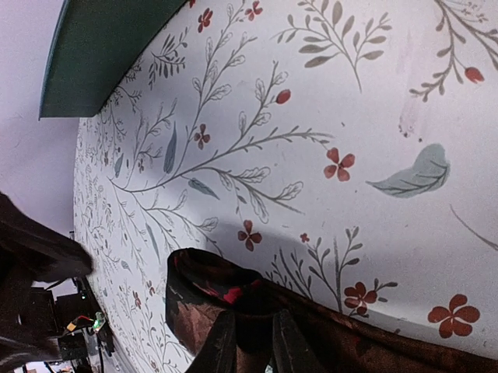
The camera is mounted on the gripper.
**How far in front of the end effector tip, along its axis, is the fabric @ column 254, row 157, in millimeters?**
52 mm.

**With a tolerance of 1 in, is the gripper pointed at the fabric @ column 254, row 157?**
No.

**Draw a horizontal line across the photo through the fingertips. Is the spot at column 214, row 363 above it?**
No.

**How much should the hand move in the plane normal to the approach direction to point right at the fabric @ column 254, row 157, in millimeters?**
1 mm to the right, 47 mm up.

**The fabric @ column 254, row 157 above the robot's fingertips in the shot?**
Yes.

